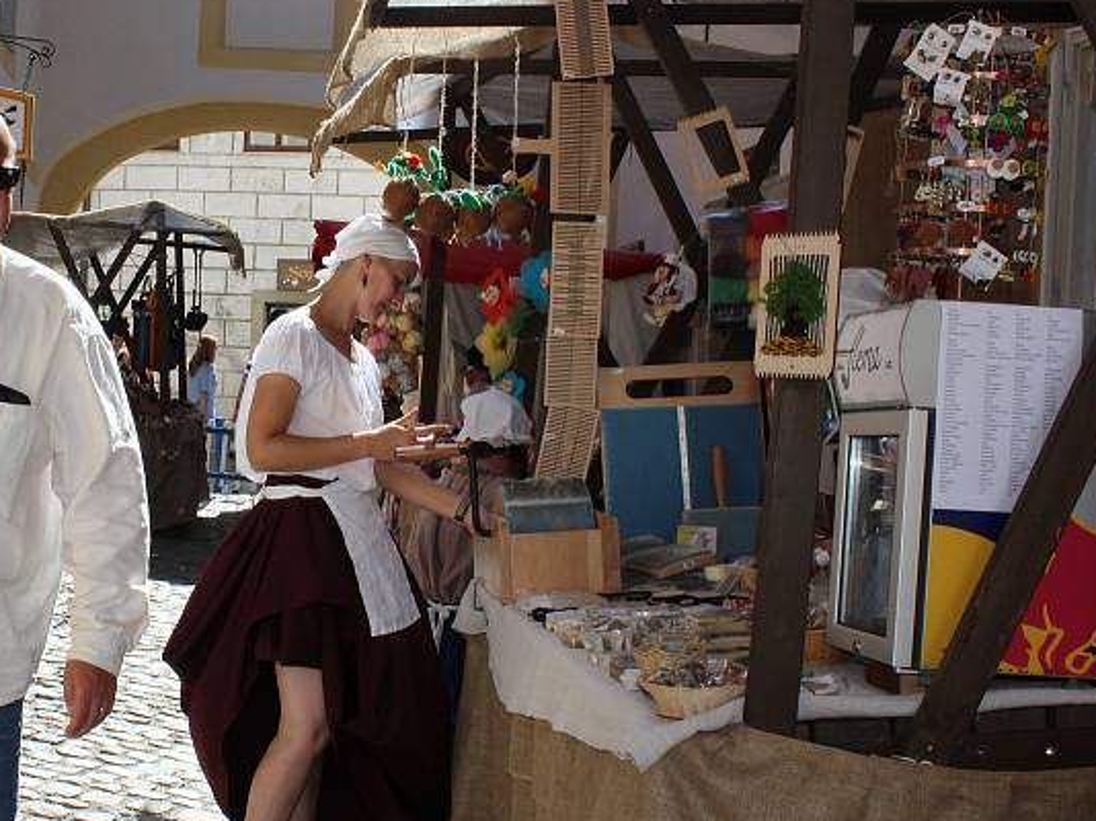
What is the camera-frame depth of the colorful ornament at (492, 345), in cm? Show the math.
Opposite edges: (495, 323), (495, 377)
True size across the line of sight ≈ 20.5 cm
Apparent size = 377 - 323 = 54 px
Focal length ≈ 1830 px
Depth = focal length × true size / apparent size = 1830 × 20.5 / 54 = 694.7 cm
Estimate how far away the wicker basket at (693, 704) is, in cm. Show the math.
Opposite edges: (646, 693), (743, 693)
True size across the line of sight ≈ 17.4 cm
Apparent size = 743 - 646 = 97 px
Depth = focal length × true size / apparent size = 1830 × 17.4 / 97 = 328.3 cm
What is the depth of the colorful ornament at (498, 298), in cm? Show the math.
Opposite edges: (497, 268), (497, 321)
True size across the line of sight ≈ 20.0 cm
Apparent size = 321 - 268 = 53 px
Depth = focal length × true size / apparent size = 1830 × 20.0 / 53 = 690.6 cm
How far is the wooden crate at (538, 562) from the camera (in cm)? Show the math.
Opposite edges: (474, 563), (620, 551)
True size across the line of sight ≈ 35.3 cm
Apparent size = √((620 - 474)² + (563 - 551)²) = 146 px
Depth = focal length × true size / apparent size = 1830 × 35.3 / 146 = 442.5 cm
